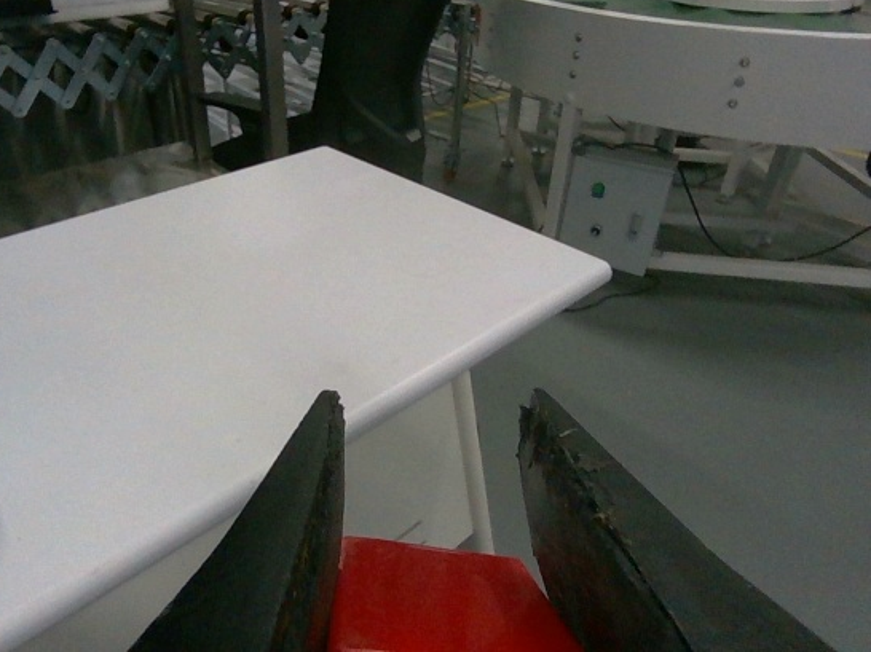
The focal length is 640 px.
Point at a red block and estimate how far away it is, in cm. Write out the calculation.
Location: (441, 595)
Edges: (337, 594), (544, 594)
Apparent span = 544 − 337 = 207 px
Real span ≈ 2.5 cm
Depth = focal length × real span ÷ apparent span = 640 × 2.5 ÷ 207 = 7.7 cm
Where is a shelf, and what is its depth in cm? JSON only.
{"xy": [267, 31], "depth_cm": 119.1}
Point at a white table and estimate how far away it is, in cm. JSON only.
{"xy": [169, 300], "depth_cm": 61.5}
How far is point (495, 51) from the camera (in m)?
1.857
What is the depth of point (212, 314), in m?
0.593
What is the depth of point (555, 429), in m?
0.089
